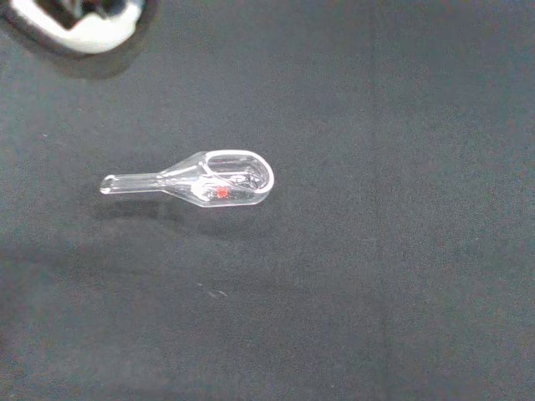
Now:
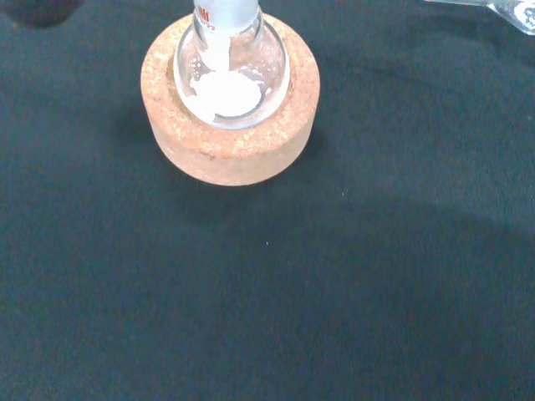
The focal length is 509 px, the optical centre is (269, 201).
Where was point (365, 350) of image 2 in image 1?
out of view
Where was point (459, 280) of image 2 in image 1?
out of view
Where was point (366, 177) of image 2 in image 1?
[39, 373]
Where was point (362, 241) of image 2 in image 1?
out of view
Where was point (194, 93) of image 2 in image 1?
out of view
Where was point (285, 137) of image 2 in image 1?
out of view
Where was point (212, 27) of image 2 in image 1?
out of view
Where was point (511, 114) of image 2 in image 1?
[184, 284]
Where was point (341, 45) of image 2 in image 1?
[28, 244]
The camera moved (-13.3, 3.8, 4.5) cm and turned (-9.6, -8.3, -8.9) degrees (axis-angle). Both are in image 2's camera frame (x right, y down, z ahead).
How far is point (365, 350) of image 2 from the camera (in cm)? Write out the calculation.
Match in image 1: out of view, so can't triangulate
Depth by eye ≈ 21.4 cm
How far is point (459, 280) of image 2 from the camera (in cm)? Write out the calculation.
Match in image 1: out of view, so can't triangulate
Depth by eye ≈ 22.9 cm
